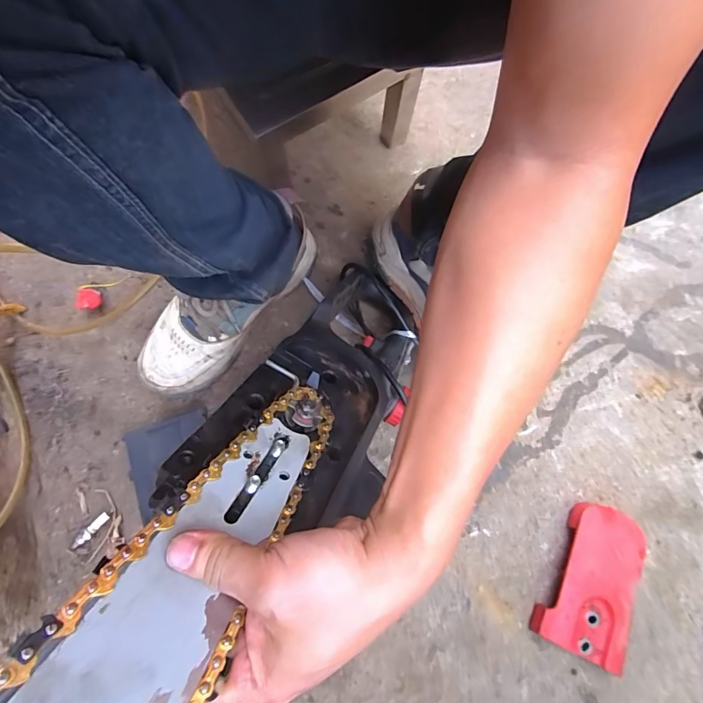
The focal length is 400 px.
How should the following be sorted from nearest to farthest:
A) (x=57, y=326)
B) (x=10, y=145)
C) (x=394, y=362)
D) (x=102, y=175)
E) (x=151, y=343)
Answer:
(x=10, y=145) < (x=102, y=175) < (x=394, y=362) < (x=151, y=343) < (x=57, y=326)

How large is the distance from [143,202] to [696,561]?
718 mm

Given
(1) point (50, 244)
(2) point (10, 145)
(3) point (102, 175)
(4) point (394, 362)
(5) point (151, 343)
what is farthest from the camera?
(5) point (151, 343)

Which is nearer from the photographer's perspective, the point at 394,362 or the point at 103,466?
the point at 394,362

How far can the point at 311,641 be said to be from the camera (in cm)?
17.6

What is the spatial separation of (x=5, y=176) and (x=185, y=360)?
0.33 m

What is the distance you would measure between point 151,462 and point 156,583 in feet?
1.09

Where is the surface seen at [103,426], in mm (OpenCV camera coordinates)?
(-322, 97, 516)

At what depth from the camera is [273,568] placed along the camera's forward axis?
7.22 inches

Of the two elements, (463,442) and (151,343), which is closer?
(463,442)

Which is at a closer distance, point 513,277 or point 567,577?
point 513,277

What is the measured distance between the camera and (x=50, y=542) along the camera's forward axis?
1.557 feet

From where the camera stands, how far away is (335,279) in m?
0.56

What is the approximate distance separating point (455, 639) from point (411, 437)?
0.41 meters

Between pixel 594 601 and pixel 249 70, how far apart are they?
645mm

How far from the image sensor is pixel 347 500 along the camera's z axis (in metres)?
0.30

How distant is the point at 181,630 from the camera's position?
187mm

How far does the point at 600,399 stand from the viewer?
1.783 feet

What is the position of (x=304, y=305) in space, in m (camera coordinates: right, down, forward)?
(-0.066, -0.064, 0.554)

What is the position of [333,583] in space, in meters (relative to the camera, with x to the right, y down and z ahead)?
(-0.008, 0.106, 0.181)

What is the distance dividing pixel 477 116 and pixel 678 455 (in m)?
0.57

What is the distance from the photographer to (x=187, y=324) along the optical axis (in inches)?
18.49

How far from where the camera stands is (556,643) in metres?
0.45
